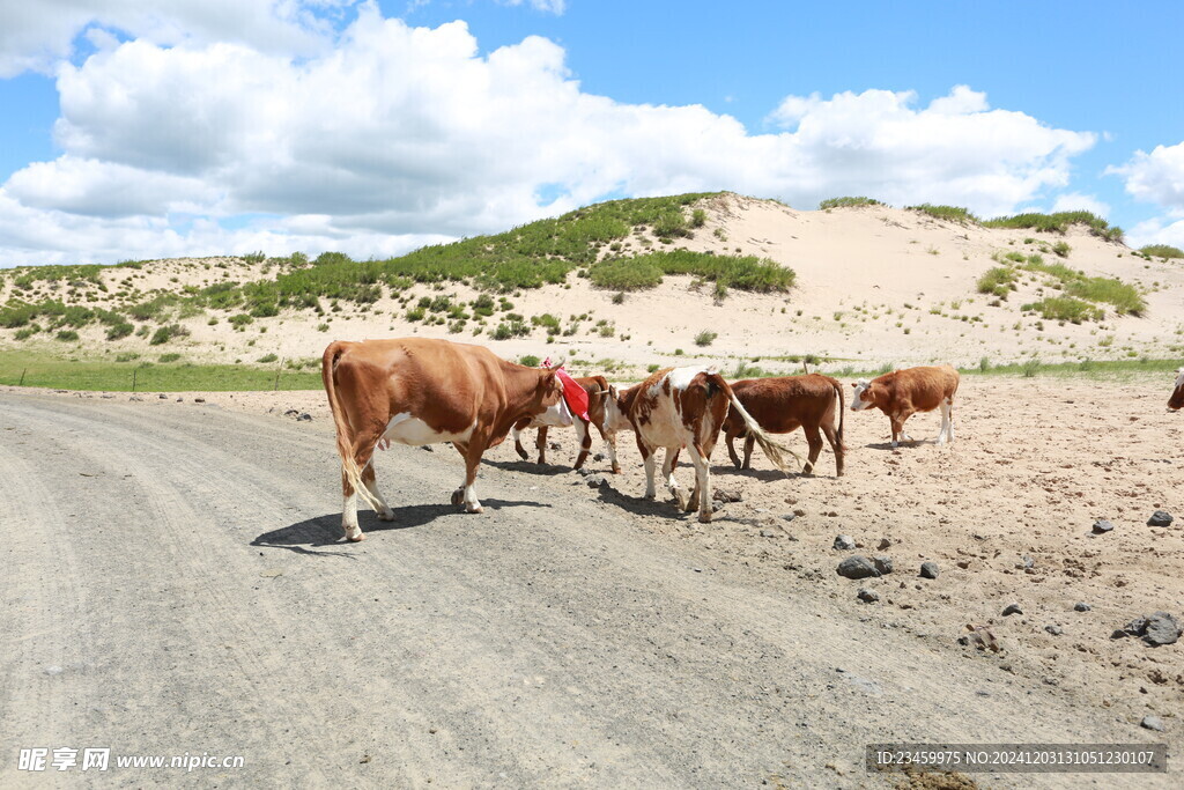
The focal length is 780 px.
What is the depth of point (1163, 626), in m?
5.652
